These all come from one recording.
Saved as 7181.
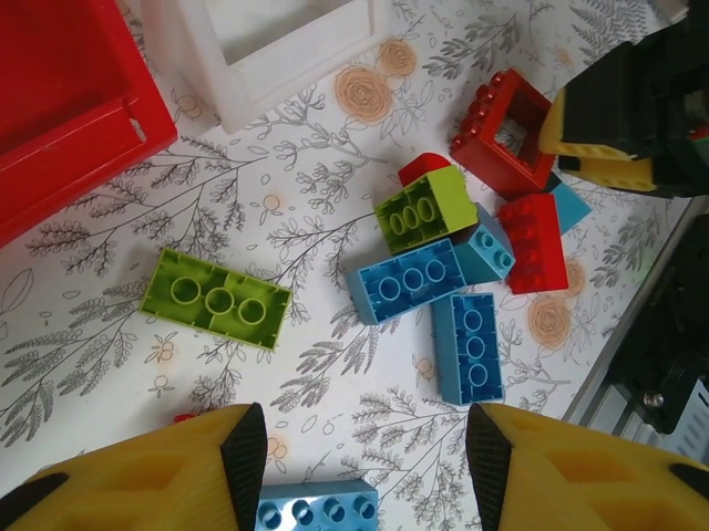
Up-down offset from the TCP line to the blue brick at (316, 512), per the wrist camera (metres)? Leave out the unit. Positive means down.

0.125

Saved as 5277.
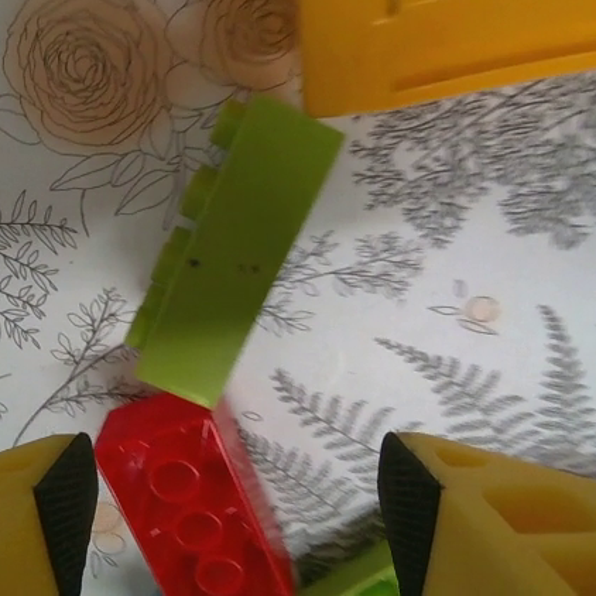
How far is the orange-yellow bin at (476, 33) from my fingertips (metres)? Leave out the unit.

0.082

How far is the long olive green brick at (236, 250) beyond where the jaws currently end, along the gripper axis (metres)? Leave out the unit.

0.029

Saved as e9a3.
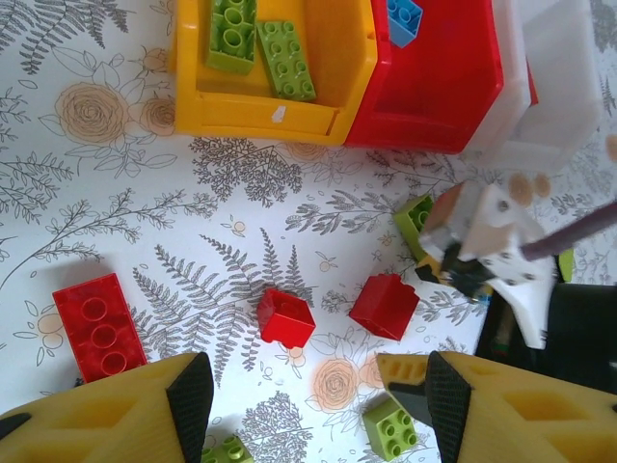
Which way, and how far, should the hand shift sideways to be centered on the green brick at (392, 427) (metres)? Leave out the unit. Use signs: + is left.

-0.059

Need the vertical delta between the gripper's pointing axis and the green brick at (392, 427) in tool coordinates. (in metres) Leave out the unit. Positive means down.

0.184

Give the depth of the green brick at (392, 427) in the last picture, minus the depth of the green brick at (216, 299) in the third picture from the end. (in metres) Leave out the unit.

0.074

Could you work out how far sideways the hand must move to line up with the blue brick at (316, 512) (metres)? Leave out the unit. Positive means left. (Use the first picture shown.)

0.022

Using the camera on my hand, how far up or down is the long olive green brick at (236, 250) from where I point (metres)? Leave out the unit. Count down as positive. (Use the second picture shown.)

-0.026

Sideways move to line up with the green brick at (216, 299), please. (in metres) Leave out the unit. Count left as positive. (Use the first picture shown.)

0.070

